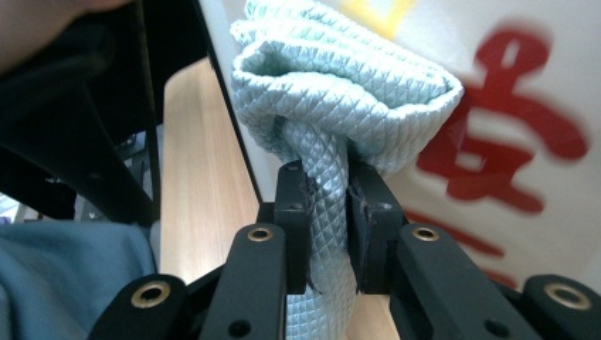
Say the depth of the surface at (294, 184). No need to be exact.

3 inches

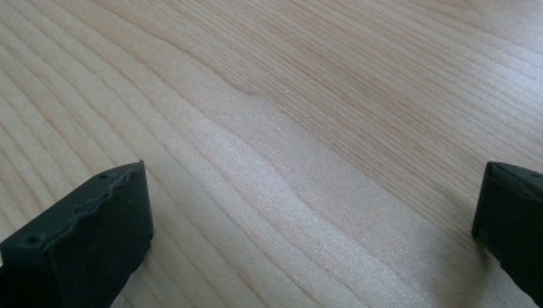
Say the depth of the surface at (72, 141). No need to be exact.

4 inches

